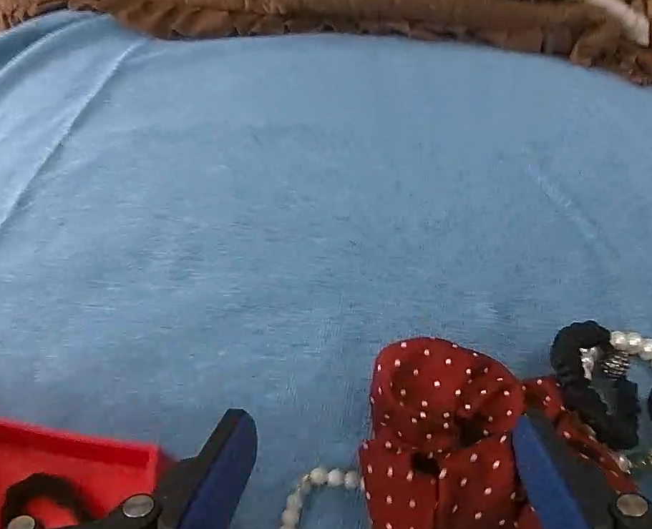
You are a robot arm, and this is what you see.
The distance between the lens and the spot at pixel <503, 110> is 26.2 cm.
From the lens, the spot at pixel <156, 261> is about 19.6 cm away.
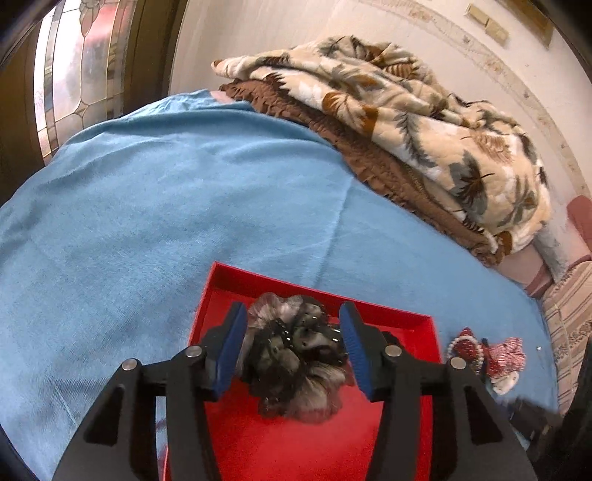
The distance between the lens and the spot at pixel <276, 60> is 41.6 cm.
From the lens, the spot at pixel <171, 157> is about 28.6 cm away.
